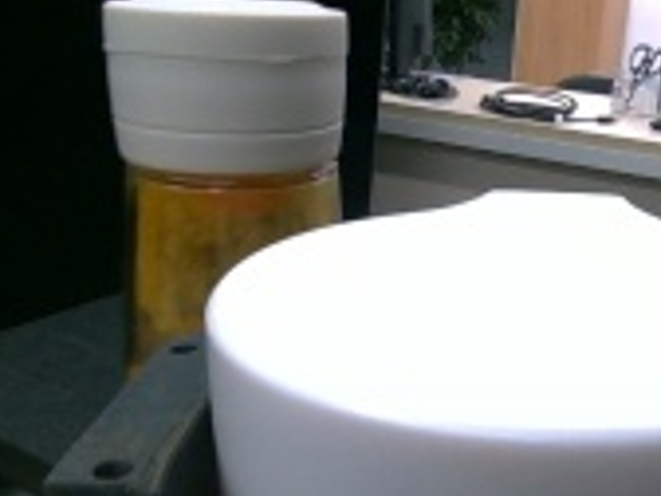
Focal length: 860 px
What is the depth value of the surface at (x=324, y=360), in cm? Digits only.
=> 6.6
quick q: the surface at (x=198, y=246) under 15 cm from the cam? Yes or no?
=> no
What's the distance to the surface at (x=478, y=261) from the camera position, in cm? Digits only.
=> 8.3
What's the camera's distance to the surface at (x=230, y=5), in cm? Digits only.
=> 20.5
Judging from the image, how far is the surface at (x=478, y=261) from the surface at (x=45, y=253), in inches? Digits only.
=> 64.2
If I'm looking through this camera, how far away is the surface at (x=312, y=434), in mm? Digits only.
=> 63
